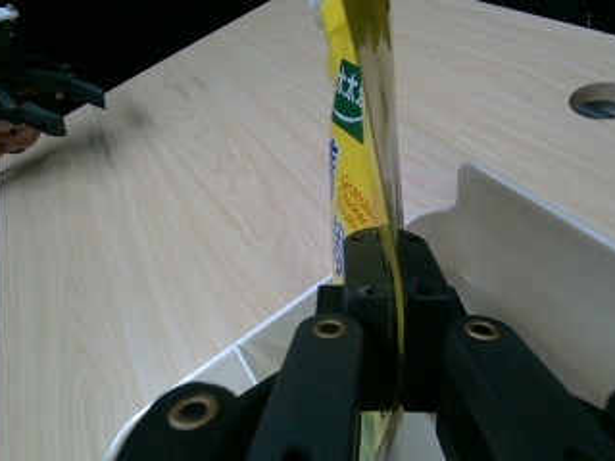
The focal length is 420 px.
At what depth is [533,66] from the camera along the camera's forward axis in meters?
0.362

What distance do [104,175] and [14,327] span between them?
0.187 meters

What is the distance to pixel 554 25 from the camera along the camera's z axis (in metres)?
0.389

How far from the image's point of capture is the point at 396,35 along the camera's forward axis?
47.1 cm

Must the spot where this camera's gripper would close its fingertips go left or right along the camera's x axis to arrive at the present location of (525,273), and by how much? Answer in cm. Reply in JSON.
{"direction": "right", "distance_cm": 9.4}

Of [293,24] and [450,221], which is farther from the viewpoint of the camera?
[293,24]

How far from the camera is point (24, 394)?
1.067ft

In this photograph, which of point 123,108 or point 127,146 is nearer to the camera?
point 127,146

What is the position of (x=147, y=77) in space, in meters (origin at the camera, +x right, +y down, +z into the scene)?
(-0.235, -0.225, 0.631)

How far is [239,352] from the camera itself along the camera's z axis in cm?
22.4

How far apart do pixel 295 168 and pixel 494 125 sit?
17.5 centimetres

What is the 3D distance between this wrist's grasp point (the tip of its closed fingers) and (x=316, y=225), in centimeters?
21.8

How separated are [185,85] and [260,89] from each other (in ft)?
0.441

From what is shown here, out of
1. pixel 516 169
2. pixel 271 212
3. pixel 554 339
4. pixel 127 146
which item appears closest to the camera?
pixel 554 339

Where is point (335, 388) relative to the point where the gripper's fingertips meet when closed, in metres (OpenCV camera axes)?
(-0.014, 0.014, -0.053)

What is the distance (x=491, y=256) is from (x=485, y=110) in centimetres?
17.7

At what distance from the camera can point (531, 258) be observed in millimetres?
196

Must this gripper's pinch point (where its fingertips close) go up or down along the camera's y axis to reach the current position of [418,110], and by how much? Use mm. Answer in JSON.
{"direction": "up", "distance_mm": 118}

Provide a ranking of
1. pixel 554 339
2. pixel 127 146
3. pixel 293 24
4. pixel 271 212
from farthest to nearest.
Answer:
pixel 293 24, pixel 127 146, pixel 271 212, pixel 554 339

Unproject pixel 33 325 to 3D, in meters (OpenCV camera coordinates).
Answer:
(-0.232, 0.081, 0.370)

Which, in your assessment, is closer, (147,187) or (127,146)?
(147,187)

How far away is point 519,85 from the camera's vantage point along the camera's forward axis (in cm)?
35.2

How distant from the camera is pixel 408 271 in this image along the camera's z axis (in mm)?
86

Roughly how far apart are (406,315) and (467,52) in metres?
0.408

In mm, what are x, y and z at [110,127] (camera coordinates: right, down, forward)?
(-257, -135, 566)

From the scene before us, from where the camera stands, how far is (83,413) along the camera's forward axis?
295 millimetres

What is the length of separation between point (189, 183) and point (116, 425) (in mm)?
226
